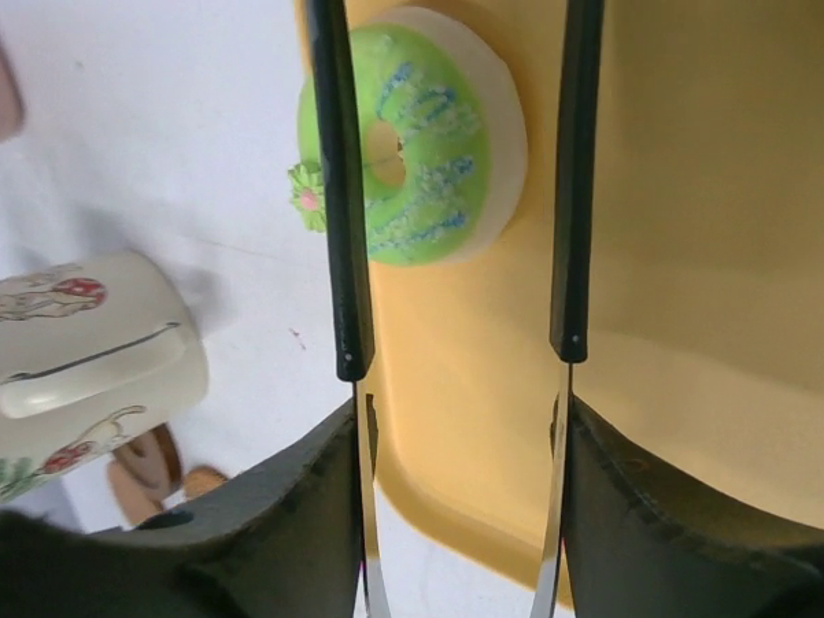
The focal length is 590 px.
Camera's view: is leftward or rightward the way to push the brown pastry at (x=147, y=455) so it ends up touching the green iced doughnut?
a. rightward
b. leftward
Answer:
a. rightward
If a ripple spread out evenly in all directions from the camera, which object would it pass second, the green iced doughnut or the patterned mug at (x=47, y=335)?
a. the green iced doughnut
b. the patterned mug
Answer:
b. the patterned mug
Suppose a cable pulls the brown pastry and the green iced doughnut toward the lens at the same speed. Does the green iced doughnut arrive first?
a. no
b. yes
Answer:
b. yes
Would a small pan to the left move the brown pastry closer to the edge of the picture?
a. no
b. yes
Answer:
a. no
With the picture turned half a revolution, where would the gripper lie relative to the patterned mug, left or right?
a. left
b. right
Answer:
a. left
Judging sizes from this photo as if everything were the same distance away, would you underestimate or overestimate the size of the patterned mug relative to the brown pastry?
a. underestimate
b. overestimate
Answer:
b. overestimate
